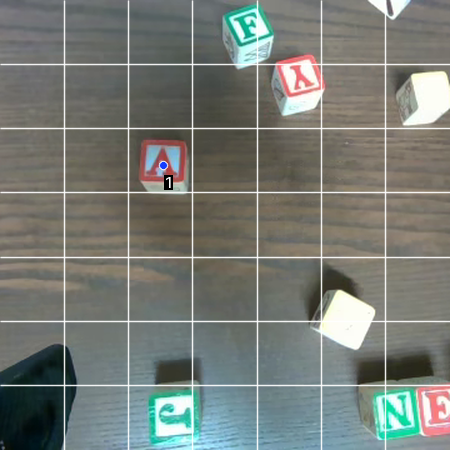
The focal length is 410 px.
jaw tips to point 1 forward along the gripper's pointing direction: 19 cm
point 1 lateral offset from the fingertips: 7 cm left
